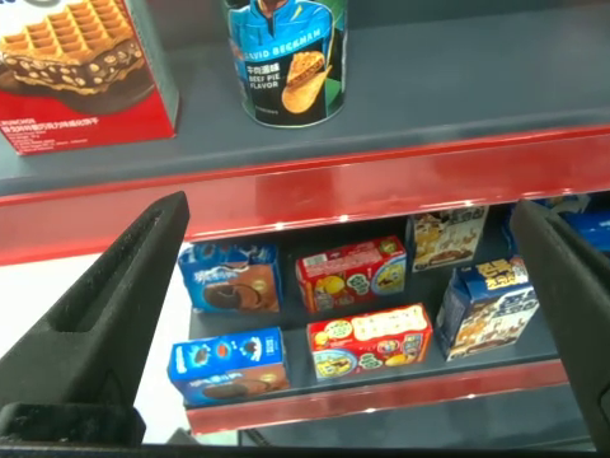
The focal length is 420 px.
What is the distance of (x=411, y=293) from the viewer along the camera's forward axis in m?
0.638

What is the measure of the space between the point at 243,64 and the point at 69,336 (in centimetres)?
18.5

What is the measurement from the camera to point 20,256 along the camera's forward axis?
246 millimetres

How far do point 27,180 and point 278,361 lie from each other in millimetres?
342

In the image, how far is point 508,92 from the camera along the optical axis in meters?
0.257

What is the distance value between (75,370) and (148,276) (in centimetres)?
3.1

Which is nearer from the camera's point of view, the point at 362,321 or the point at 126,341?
the point at 126,341

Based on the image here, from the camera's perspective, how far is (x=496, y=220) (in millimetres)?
672

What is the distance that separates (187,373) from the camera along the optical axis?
49.4 cm

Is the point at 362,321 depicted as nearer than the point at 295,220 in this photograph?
No

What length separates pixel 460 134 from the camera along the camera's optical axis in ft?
0.780

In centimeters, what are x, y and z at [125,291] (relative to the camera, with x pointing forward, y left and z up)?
(9.0, 3.9, -1.4)

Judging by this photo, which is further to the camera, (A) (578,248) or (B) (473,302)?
(B) (473,302)

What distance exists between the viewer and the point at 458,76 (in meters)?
0.272

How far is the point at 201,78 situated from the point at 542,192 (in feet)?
0.775

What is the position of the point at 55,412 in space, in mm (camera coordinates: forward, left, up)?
(66, 39, -29)

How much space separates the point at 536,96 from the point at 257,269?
417 mm

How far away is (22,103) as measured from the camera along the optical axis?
22.6cm

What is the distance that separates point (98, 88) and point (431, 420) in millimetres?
912

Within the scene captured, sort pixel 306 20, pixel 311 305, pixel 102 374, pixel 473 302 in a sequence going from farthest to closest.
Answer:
1. pixel 311 305
2. pixel 473 302
3. pixel 306 20
4. pixel 102 374

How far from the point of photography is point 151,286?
0.103 m

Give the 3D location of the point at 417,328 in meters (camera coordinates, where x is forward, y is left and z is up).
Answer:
(0.510, -0.140, -0.124)

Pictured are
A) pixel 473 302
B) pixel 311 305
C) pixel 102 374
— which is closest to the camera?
pixel 102 374
